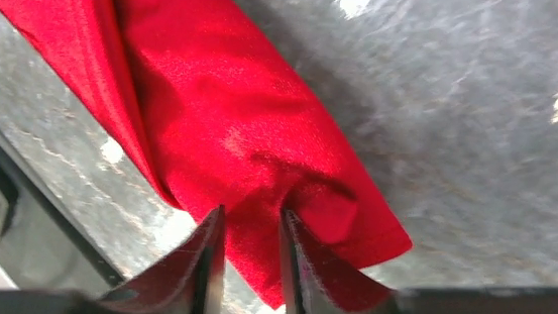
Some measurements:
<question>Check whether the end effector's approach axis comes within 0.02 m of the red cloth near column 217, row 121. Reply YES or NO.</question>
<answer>NO</answer>
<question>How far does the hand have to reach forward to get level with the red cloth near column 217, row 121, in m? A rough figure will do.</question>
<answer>0.02 m</answer>
